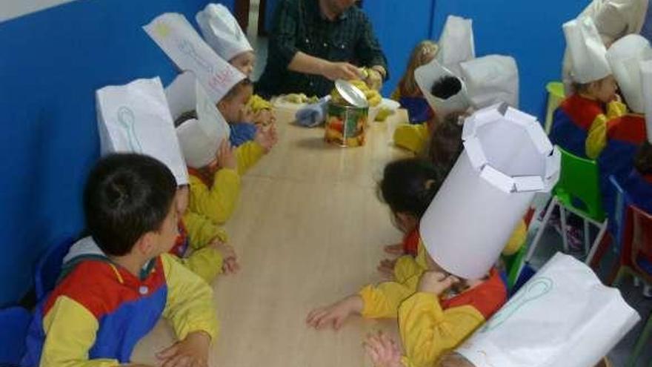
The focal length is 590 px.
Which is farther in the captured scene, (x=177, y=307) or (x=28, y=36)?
(x=28, y=36)

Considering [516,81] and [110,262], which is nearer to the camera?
[110,262]

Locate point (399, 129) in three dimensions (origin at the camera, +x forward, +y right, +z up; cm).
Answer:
(166, 21, 15)

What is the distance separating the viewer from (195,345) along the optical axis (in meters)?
0.79

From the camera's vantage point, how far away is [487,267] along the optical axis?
829mm

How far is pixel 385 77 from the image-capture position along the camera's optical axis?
211cm

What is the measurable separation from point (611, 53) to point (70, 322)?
1937 mm

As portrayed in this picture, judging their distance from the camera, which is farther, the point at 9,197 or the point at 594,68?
the point at 594,68

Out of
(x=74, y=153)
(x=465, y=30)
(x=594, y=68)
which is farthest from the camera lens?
(x=594, y=68)

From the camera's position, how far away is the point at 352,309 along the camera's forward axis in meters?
0.90

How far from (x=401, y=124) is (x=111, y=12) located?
0.87 metres

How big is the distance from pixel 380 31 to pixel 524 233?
7.29 ft

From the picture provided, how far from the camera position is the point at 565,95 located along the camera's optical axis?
264 cm

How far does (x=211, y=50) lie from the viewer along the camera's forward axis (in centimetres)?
131

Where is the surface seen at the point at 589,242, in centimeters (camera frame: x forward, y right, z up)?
(233, 104, -23)

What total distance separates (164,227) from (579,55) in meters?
1.82

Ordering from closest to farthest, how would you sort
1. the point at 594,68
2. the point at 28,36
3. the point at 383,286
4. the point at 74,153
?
the point at 383,286 → the point at 28,36 → the point at 74,153 → the point at 594,68

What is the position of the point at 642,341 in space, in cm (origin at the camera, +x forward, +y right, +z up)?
(158, 85, -42)

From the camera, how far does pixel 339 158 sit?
154 centimetres

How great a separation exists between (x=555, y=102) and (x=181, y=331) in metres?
2.68

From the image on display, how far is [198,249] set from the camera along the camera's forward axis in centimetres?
108

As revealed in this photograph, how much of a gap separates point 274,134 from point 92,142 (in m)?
0.46

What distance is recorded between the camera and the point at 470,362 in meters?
0.66
